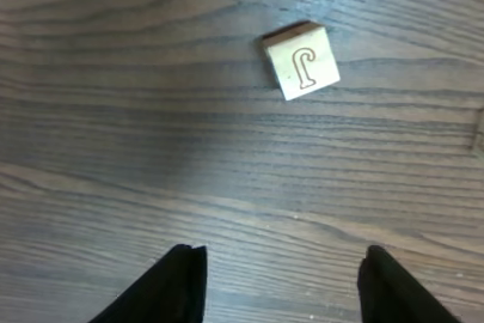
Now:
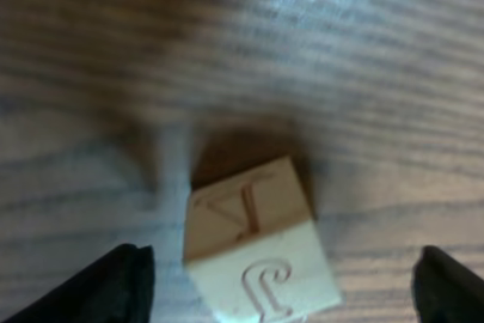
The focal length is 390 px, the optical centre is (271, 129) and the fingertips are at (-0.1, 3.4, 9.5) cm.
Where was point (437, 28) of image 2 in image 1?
out of view
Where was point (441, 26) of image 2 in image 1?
out of view
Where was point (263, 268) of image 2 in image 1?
[302, 52]
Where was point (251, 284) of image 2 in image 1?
[296, 61]
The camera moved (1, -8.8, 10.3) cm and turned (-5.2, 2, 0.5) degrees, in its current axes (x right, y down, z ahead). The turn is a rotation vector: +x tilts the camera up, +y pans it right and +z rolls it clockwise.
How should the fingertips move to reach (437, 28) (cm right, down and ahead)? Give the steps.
Same point in image 1: out of view, so can't triangulate
Depth ≈ 10.3 cm
Right of the camera = (x - centre x) * depth / focal length = (437 - 271) * 10.3 / 390 = 4.4 cm
Down from the camera = (y - centre y) * depth / focal length = (28 - 129) * 10.3 / 390 = -2.7 cm
Offset = (right, down, depth) - fingertips = (4.4, -2.7, 10.3) - (-0.1, 3.4, 9.5) = (4.5, -6.1, 0.8) cm
Between the fingers? no
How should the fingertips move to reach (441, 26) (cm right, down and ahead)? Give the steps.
Same point in image 1: out of view, so can't triangulate
Depth ≈ 10.3 cm
Right of the camera = (x - centre x) * depth / focal length = (441 - 271) * 10.3 / 390 = 4.5 cm
Down from the camera = (y - centre y) * depth / focal length = (26 - 129) * 10.3 / 390 = -2.7 cm
Offset = (right, down, depth) - fingertips = (4.5, -2.7, 10.3) - (-0.1, 3.4, 9.5) = (4.6, -6.1, 0.8) cm
Between the fingers? no
